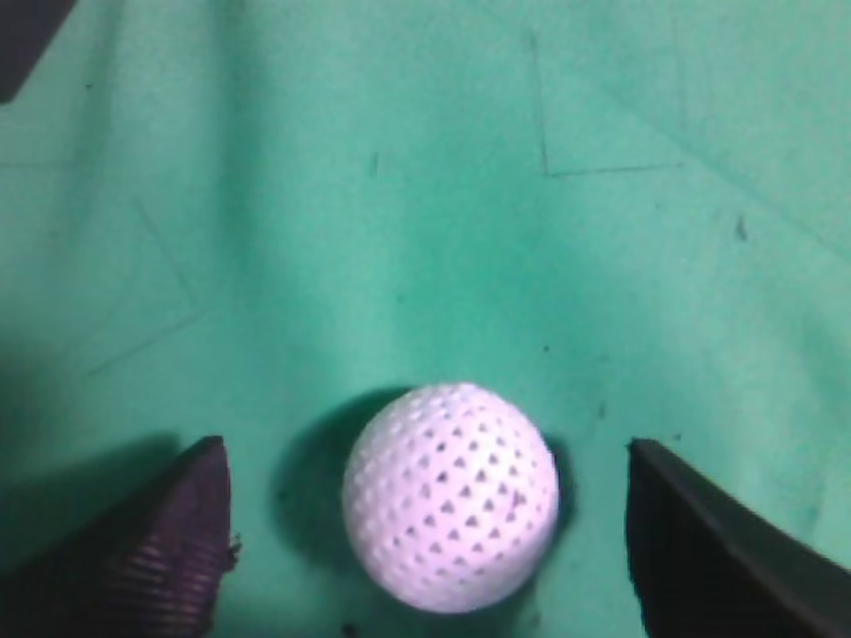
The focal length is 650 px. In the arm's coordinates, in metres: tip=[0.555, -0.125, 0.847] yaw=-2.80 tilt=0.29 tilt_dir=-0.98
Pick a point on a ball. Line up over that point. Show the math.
Ball: pixel (450, 484)
Where the gripper would land: (422, 431)
Error right in the image ≈ 0.005 m
Error up in the image ≈ -0.007 m
Image right, in the arm's axes = (cos(yaw), sin(yaw)) = (cos(-2.80), sin(-2.80)) = (-0.942, -0.335)
Image up, in the arm's axes = (-sin(yaw), cos(yaw)) = (0.335, -0.942)
Move = error right · image right + error up · image up = 0.005 · (-0.942, -0.335) + (-0.007) · (0.335, -0.942) = (-0.007, 0.005) m
Goal = tip + move = (0.555, -0.125) + (-0.007, 0.005) = (0.548, -0.120) m
Distance to move = √((-0.007)² + 0.005²) = 0.009 m
Lined up before the move (within 0.02 m)? 0.009 < 0.02, so yes
